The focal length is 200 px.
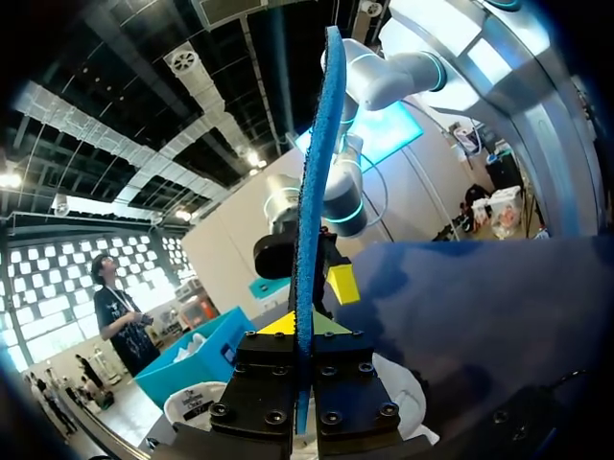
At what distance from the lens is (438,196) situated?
1613 millimetres

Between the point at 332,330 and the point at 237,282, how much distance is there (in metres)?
2.53

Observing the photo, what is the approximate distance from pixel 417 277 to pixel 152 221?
8.92 m

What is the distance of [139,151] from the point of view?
377.8cm

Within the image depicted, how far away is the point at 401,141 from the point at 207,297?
392.2 cm

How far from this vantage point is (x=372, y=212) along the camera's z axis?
2.24 meters

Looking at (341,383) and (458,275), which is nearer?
(341,383)

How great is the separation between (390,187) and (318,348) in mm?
2502

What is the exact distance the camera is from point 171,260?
265.21 inches

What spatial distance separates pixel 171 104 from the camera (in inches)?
140.43

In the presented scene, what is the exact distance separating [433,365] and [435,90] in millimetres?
647

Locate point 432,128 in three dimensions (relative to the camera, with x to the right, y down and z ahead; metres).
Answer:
(1.777, -1.486, 2.153)

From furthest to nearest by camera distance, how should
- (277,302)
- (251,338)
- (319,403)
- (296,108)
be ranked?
(296,108) > (277,302) > (251,338) > (319,403)

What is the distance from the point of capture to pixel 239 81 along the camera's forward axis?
160.77 inches

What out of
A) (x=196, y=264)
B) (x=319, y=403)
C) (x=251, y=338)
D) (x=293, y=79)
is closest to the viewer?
(x=319, y=403)

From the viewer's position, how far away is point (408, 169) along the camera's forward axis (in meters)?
2.23

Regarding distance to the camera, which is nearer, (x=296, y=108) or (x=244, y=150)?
(x=296, y=108)

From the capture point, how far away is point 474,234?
1.72 m

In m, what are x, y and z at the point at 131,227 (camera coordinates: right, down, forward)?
(-7.122, -0.292, 6.067)

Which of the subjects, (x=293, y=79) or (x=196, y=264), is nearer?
(x=196, y=264)

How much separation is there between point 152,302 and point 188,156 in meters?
5.29

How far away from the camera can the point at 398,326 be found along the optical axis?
0.31m

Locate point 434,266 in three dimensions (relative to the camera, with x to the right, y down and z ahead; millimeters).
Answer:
(303, 76, 405)
